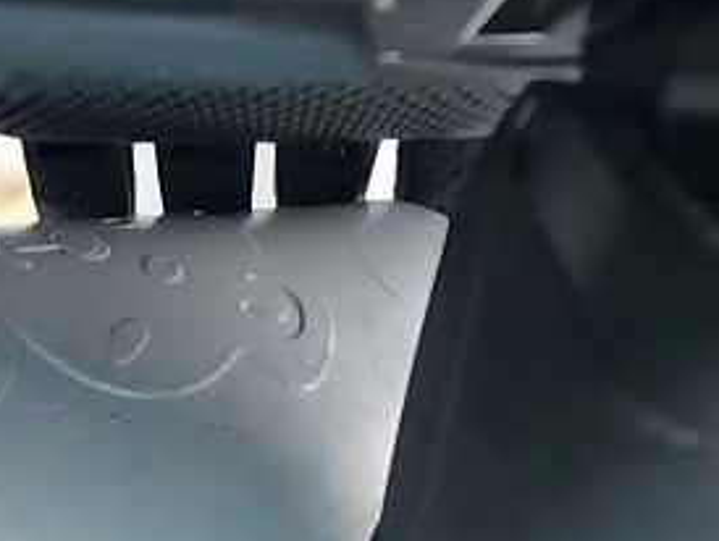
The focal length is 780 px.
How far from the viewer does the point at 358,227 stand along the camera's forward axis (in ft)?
0.386

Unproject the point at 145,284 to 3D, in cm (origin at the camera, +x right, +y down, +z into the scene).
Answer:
(-2.6, 0.2, 9.5)

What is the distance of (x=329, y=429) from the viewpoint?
0.091 metres

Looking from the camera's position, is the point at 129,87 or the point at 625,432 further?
the point at 129,87

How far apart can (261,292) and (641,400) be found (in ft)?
0.192

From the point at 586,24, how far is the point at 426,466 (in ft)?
0.111

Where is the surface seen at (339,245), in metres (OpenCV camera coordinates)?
(-0.003, -0.003, 0.113)

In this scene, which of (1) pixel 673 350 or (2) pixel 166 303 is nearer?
(1) pixel 673 350

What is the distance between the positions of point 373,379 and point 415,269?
0.074 ft

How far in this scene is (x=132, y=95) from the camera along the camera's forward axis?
0.248 feet

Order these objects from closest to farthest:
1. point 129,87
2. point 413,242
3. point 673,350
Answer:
1. point 673,350
2. point 129,87
3. point 413,242

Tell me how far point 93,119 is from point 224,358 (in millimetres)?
30

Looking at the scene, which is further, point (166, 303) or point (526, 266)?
point (166, 303)

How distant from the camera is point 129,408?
0.268 feet

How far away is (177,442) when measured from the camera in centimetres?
8.2

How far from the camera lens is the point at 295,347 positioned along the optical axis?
0.315 feet

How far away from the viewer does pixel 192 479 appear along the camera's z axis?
80mm

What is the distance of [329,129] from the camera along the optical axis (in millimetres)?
95

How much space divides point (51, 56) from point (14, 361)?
1.34 inches

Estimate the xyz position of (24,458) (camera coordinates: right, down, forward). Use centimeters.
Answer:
(-3.3, 1.9, 7.3)

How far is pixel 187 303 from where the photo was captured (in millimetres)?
95

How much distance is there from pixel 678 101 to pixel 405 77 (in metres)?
0.023

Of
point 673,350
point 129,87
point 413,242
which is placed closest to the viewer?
point 673,350
